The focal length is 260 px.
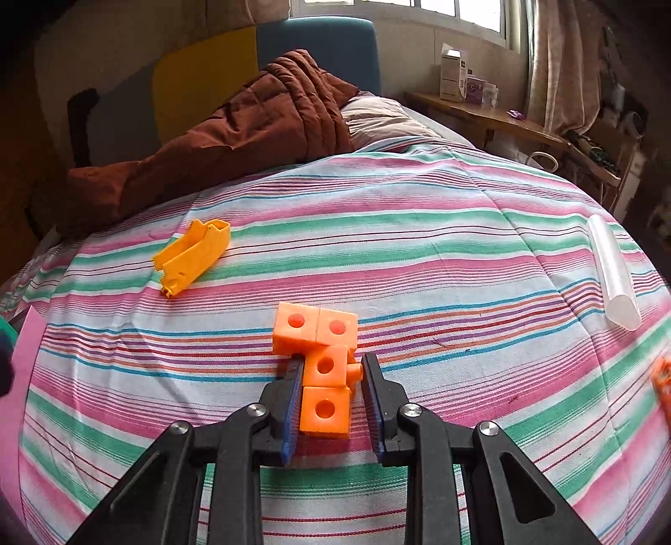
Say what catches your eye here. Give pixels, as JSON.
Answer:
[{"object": "clear tube", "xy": [612, 277]}]

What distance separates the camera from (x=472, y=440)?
0.064 meters

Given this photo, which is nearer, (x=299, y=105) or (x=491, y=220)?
(x=491, y=220)

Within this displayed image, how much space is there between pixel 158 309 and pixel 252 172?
203 millimetres

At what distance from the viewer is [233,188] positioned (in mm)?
251

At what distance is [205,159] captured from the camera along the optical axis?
249 mm

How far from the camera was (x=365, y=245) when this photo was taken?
0.186 m

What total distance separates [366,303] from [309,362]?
0.057 meters

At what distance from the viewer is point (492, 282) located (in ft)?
0.511

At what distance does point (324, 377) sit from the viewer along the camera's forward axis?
0.339ft

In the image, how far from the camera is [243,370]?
128 mm

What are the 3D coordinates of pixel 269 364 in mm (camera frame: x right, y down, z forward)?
(-34, 37, 130)

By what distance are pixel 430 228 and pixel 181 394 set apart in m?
0.211

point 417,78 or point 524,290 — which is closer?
point 524,290

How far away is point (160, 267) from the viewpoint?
15.6 centimetres

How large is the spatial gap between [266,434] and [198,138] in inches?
13.06

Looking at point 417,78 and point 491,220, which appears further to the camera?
point 417,78

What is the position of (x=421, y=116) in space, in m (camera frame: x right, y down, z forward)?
(0.231, -0.466, 0.533)
